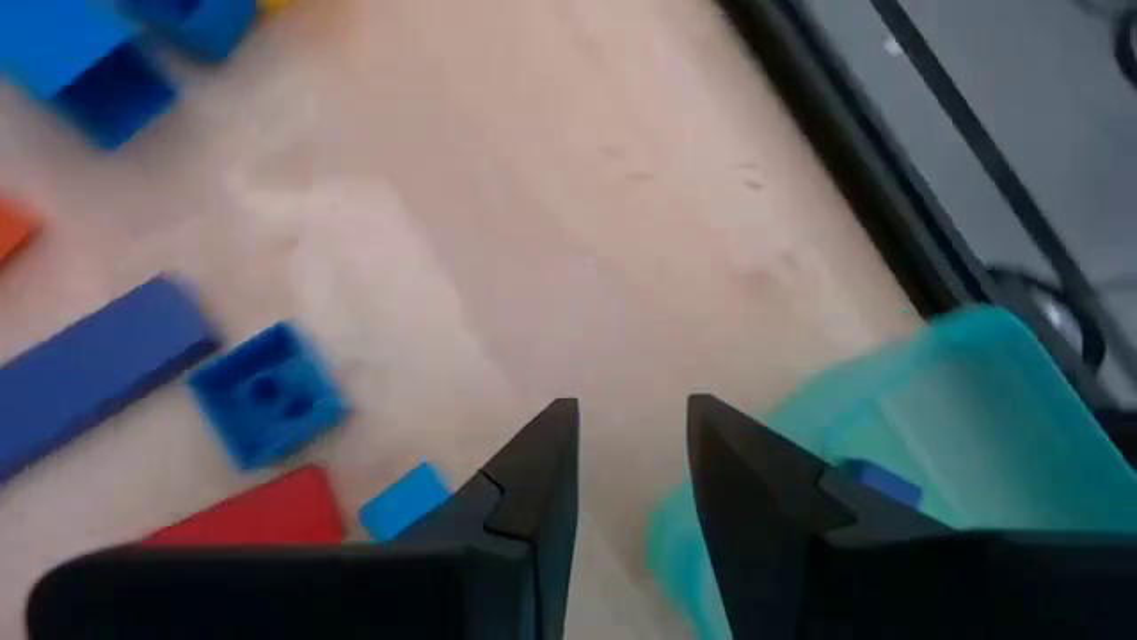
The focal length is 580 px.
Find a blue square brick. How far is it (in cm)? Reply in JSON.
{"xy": [267, 393], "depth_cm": 16.6}
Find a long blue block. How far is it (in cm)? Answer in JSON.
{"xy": [135, 344], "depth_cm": 16.6}
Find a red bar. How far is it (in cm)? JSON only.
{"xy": [286, 512], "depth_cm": 16.8}
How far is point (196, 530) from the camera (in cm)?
16.4
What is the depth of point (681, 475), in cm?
20.3
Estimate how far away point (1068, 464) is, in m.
0.173
